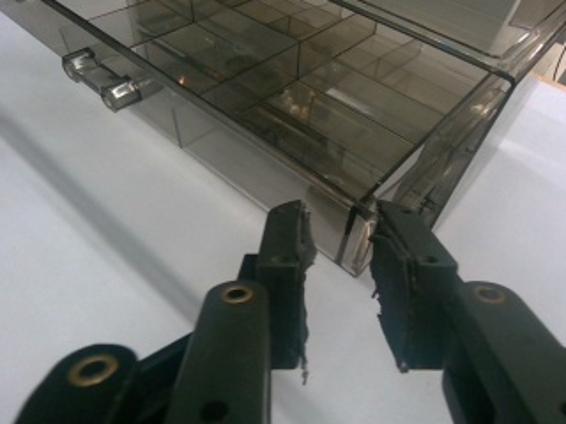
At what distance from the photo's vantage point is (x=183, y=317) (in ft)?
0.57

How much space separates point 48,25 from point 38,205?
0.09 m

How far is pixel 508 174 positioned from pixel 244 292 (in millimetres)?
243

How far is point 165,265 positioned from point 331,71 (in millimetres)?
160

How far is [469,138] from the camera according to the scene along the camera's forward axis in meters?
0.14

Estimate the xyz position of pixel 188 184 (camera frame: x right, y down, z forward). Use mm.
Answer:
(-54, -16, 226)

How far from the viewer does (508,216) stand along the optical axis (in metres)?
0.22

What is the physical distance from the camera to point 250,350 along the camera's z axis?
0.06 meters

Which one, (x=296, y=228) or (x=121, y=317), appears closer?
(x=296, y=228)

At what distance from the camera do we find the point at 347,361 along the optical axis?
0.540ft

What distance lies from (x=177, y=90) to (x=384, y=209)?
0.07 meters

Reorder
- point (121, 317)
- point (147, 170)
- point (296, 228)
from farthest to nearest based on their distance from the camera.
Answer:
1. point (147, 170)
2. point (121, 317)
3. point (296, 228)

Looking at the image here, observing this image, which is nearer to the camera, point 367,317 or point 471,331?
point 471,331

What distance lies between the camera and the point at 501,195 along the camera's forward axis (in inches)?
9.30

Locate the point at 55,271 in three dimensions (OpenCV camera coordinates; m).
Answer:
(-0.106, 0.028, 0.186)

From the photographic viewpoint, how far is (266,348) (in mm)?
57

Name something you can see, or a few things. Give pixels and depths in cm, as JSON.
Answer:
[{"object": "handle", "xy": [105, 80], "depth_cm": 14.5}]

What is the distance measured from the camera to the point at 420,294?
0.236ft
